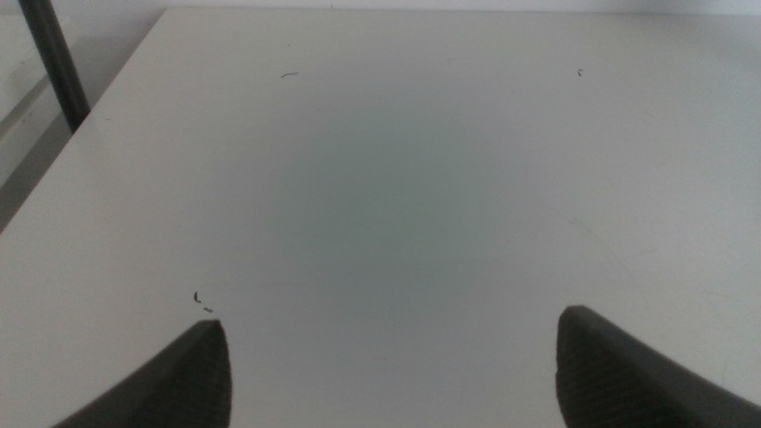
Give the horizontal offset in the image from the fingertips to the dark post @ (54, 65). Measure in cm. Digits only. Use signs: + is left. 23.4
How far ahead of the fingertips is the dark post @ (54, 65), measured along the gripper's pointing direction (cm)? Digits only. 29.8
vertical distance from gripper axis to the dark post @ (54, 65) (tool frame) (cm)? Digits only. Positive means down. -2.7
